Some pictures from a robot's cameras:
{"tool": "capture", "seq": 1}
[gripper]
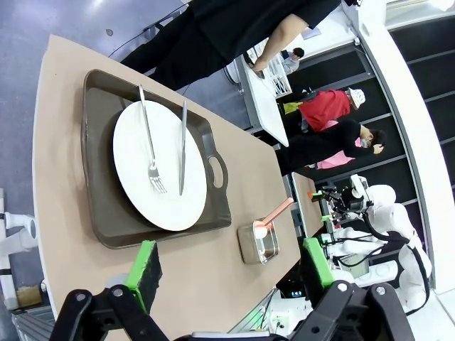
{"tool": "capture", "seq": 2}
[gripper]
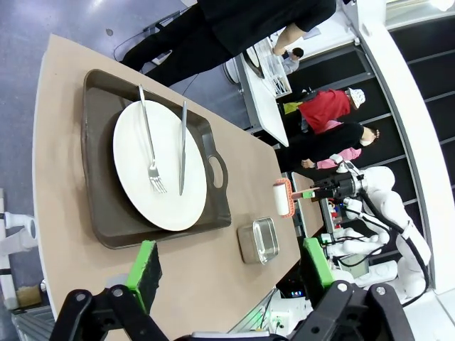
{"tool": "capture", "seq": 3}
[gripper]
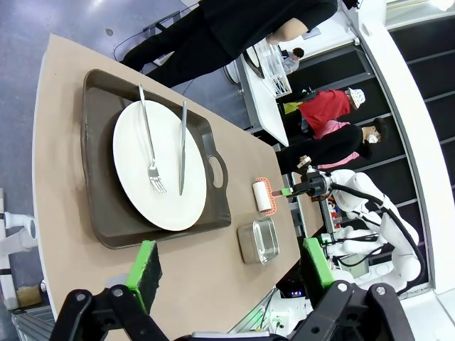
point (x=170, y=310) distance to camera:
39.7cm
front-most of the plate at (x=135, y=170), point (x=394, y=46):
the plate at (x=135, y=170)
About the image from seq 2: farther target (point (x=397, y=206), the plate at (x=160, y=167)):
point (x=397, y=206)
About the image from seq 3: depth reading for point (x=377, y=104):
378.2cm
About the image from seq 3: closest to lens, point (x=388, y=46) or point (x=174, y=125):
point (x=174, y=125)
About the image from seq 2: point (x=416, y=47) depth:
323.0cm
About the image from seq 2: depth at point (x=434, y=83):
313.7cm
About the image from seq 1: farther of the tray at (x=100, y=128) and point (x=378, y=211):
point (x=378, y=211)
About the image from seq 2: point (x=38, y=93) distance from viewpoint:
28.5cm
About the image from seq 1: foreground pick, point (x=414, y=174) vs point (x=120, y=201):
point (x=120, y=201)
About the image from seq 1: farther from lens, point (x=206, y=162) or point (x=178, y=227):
point (x=206, y=162)
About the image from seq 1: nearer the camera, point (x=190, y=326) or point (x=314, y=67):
point (x=190, y=326)
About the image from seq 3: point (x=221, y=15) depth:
96.7cm
